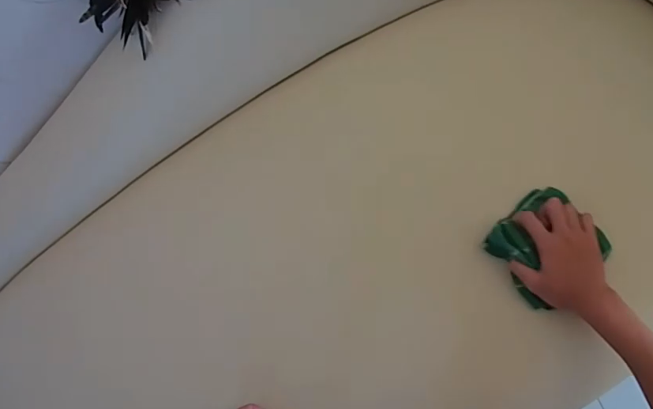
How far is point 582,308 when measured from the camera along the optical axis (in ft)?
1.607

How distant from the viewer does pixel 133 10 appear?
0.602m

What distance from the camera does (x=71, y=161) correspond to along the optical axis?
75.7cm

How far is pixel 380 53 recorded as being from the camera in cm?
68.4

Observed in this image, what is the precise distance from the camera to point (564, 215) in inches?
20.72

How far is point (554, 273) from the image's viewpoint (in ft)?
1.683

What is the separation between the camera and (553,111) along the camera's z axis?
587 millimetres
